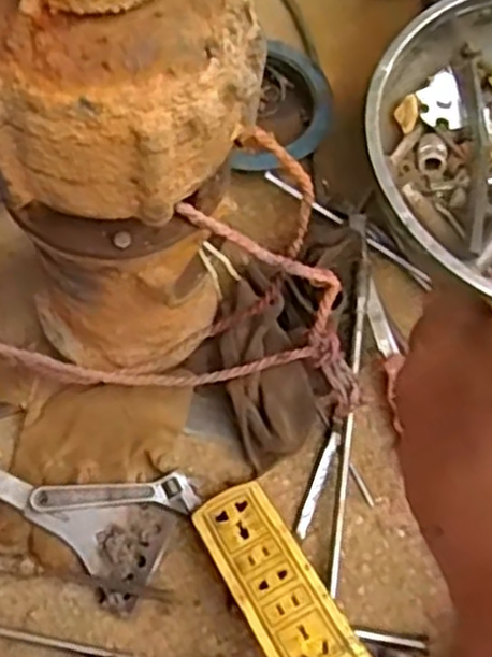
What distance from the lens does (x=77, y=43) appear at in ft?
1.16

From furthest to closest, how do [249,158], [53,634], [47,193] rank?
1. [249,158]
2. [53,634]
3. [47,193]

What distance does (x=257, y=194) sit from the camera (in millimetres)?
786

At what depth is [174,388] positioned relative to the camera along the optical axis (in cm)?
70.0

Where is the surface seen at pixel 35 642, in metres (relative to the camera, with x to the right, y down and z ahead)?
(-0.162, 0.239, 0.647)

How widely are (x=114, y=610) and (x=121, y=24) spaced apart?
463mm

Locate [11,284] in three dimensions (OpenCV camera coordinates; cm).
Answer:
(-21.7, -4.0, 74.5)

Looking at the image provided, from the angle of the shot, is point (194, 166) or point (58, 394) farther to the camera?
point (58, 394)

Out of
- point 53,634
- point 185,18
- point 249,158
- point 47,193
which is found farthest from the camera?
point 249,158

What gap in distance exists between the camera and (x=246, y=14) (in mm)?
387

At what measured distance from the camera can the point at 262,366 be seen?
0.67 m

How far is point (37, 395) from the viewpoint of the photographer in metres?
0.69

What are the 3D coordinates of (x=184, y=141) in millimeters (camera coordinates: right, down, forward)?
(-31, -93, 399)

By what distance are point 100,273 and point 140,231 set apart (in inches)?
2.16

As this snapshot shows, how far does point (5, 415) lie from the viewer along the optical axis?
694 millimetres

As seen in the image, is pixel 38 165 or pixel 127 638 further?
pixel 127 638

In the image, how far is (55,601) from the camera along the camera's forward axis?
65.9 cm

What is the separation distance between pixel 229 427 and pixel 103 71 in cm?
41.0

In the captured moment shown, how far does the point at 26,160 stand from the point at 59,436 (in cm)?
34.0

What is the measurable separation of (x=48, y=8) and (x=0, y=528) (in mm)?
449

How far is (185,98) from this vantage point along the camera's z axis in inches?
14.73

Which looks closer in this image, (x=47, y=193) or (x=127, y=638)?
(x=47, y=193)

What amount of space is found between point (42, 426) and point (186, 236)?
0.889ft
